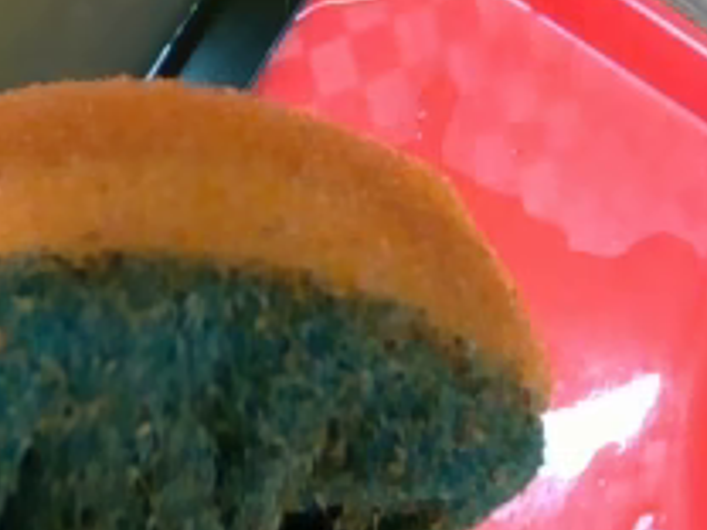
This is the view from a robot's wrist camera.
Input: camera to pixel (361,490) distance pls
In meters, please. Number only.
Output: 0.08
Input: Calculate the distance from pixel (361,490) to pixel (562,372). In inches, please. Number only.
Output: 10
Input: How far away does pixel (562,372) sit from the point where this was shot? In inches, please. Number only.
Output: 13
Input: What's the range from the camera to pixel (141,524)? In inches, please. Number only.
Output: 3
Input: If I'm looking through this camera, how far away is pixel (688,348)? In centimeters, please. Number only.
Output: 34
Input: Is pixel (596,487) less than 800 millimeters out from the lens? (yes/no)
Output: Yes.
